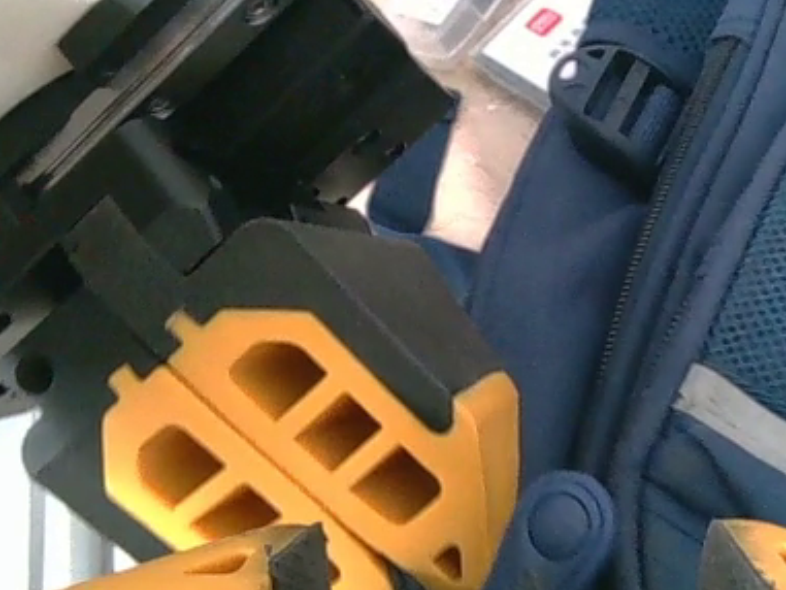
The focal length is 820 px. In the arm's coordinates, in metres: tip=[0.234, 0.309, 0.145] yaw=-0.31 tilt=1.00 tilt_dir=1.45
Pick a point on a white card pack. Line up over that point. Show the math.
White card pack: pixel (520, 54)
Where the gripper would land: (542, 576)
Offset right in the image: about -0.035 m
Offset up in the image: about 0.200 m
Image right, in the arm's axes = (cos(yaw), sin(yaw)) = (cos(-0.31), sin(-0.31)) = (0.952, -0.305)
Image up, in the arm's axes = (-sin(yaw), cos(yaw)) = (0.305, 0.952)
Move = offset right * image right + offset up * image up = -0.035 * (0.952, -0.305) + 0.200 * (0.305, 0.952) = (0.028, 0.201) m
Goal = tip + move = (0.234, 0.309) + (0.028, 0.201) = (0.262, 0.510) m
Distance to move = sqrt(0.028^2 + 0.201^2) = 0.203 m
Lined up before the move (within 0.02 m)? 0.203 >= 0.02, so no
